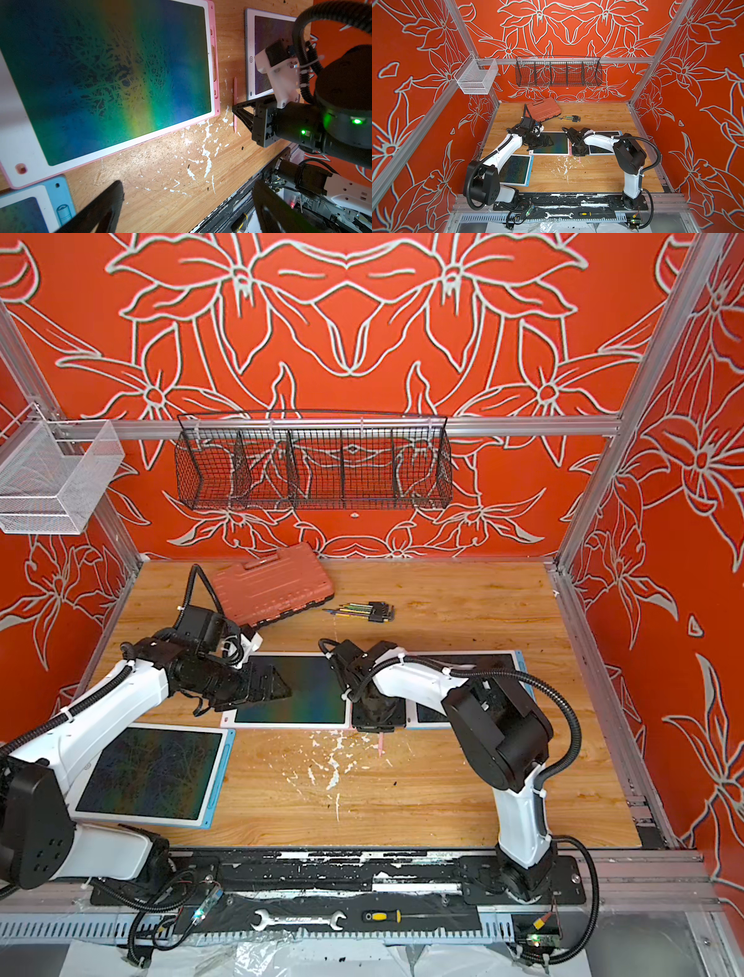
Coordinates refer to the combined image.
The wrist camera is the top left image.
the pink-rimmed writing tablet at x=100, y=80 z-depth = 151mm
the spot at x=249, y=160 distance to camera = 367mm
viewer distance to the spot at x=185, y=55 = 208mm
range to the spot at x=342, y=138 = 132mm
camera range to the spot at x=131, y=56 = 165mm
